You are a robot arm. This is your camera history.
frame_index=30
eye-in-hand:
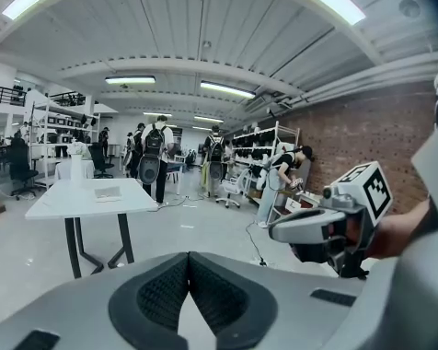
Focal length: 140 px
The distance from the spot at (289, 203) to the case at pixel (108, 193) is 2.36 m.
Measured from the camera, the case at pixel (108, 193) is 0.67 m away.
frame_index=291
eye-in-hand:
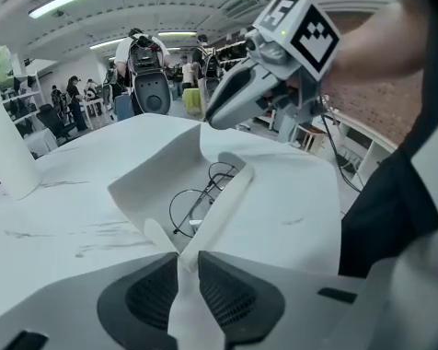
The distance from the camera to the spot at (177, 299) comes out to 0.08 m.
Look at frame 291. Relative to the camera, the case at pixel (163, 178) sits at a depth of 0.15 m.
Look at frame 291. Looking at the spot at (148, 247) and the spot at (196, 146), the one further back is the spot at (196, 146).
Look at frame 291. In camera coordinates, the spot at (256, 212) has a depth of 0.17 m.
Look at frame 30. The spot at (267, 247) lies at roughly 1.80 m from the camera.
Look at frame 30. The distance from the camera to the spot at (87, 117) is 2.62 m.
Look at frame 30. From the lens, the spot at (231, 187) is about 3.03 m away.
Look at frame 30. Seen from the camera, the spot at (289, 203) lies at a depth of 2.15 m.
